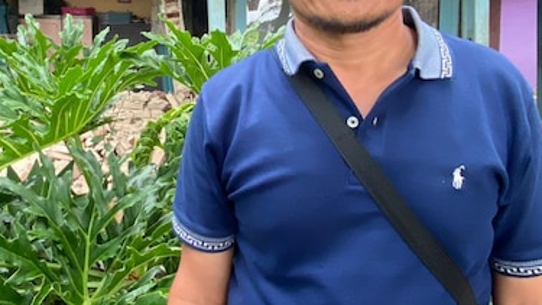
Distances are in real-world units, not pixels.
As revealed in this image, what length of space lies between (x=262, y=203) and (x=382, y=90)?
1.13ft

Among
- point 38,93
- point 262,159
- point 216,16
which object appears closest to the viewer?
point 262,159

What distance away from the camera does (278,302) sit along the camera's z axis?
1142mm

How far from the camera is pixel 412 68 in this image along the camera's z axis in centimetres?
113

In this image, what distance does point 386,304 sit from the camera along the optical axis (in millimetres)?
1106

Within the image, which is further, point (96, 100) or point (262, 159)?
point (96, 100)

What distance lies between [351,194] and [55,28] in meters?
7.45

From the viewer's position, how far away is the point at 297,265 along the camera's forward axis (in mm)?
1118

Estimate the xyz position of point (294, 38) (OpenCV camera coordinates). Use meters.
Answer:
(0.05, -0.25, 1.18)

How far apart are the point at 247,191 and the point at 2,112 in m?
1.43

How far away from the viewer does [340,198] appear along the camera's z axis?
1073 millimetres

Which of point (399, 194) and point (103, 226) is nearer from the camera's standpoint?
point (399, 194)

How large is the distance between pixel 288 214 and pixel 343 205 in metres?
0.10

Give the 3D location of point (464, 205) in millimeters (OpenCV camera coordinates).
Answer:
(354, 93, 1099)

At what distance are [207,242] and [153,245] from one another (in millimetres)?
1018

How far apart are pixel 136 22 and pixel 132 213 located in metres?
6.79

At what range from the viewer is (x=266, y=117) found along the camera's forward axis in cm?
110

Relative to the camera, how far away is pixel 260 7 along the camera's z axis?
17.0ft

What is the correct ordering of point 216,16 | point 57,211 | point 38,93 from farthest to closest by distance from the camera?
point 216,16 → point 38,93 → point 57,211

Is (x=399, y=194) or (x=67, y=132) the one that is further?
(x=67, y=132)

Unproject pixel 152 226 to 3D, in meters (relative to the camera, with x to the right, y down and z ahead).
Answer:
(-0.50, 0.30, 2.27)

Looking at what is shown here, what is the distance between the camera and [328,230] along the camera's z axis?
1.09 metres

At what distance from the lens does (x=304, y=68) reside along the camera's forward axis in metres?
1.13
